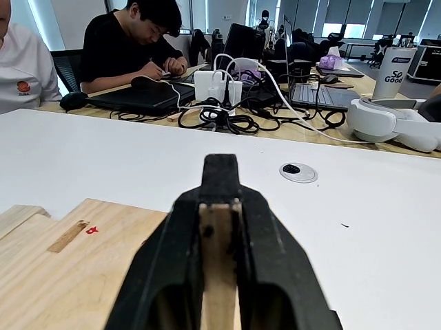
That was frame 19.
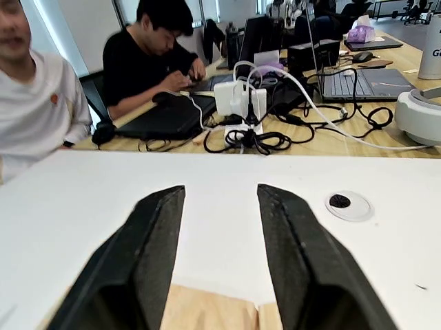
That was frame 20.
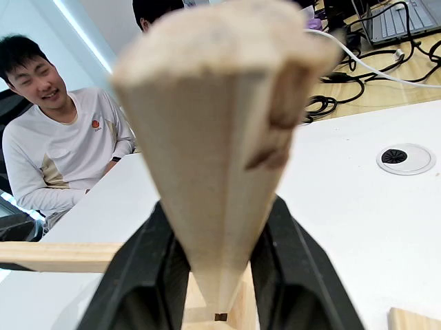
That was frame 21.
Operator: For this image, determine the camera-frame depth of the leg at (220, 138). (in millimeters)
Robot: around 41 mm
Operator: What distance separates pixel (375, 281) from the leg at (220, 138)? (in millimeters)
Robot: around 229 mm
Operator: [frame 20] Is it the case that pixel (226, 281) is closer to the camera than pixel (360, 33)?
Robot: yes
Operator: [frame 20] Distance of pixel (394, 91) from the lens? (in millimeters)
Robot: around 569 mm
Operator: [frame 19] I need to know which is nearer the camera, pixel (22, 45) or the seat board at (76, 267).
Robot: the seat board at (76, 267)
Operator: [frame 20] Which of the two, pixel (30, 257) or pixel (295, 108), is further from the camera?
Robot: pixel (295, 108)
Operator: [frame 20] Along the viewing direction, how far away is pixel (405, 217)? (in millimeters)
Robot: around 259 mm
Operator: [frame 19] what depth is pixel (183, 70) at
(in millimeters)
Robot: around 1066 mm
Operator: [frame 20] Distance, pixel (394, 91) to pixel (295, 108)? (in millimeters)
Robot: around 265 mm
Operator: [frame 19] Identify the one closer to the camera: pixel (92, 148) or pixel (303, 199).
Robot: pixel (303, 199)
